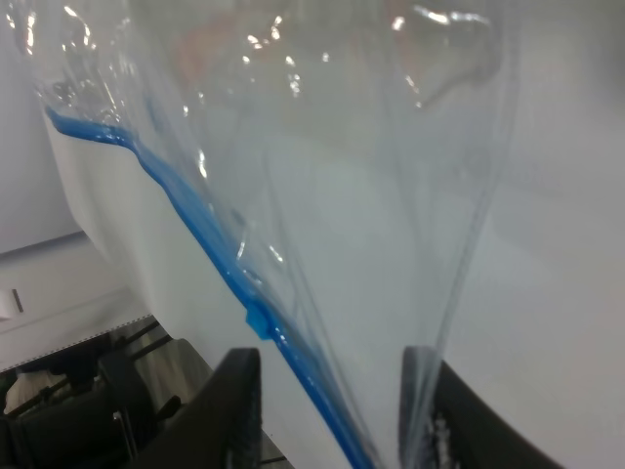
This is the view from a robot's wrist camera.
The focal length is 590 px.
(1) What's the depth to pixel 214,48?
(A) 1.348 m (B) 0.625 m (C) 0.290 m
Solution: (C)
(2) Let me know the depth of pixel 319,221.
(A) 0.262 m (B) 0.128 m (C) 0.062 m (D) 0.030 m
Solution: (A)
(3) In this image, is pixel 130,219 over 1 m away from the camera?
(A) No (B) Yes
Solution: (A)
(4) Pixel 130,219 from pixel 233,121, distance?
(A) 0.510 m (B) 0.282 m (C) 0.920 m
Solution: (B)
(5) Pixel 517,303 from pixel 298,140, distance?
(A) 0.078 m (B) 0.117 m
Solution: (B)
